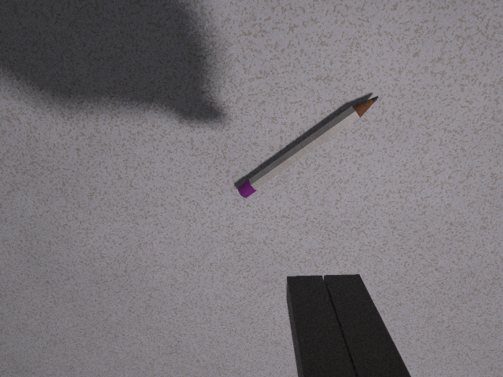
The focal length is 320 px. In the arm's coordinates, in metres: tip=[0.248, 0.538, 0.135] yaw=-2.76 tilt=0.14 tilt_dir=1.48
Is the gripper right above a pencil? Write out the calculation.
Pencil: pixel (305, 147)
Where the gripper would land: (298, 155)
Gap right in the picture ~ 0.004 m
Gap up in the picture ~ 0.006 m
Picture right, in the arm's axes = (cos(yaw), sin(yaw)) = (cos(-2.76), sin(-2.76)) = (-0.928, -0.372)
Picture up, in the arm's axes = (-sin(yaw), cos(yaw)) = (0.372, -0.928)
Move = gap right * picture right + gap up * picture up = 0.004 * (-0.928, -0.372) + 0.006 * (0.372, -0.928) = (-0.001, -0.007) m
Target = tip + move = (0.248, 0.538) + (-0.001, -0.007) = (0.247, 0.531) m
Distance to move = sqrt((-0.001)**2 + (-0.007)**2) = 0.007 m
Lined up (within 0.02 m)? 0.007 < 0.02, so yes
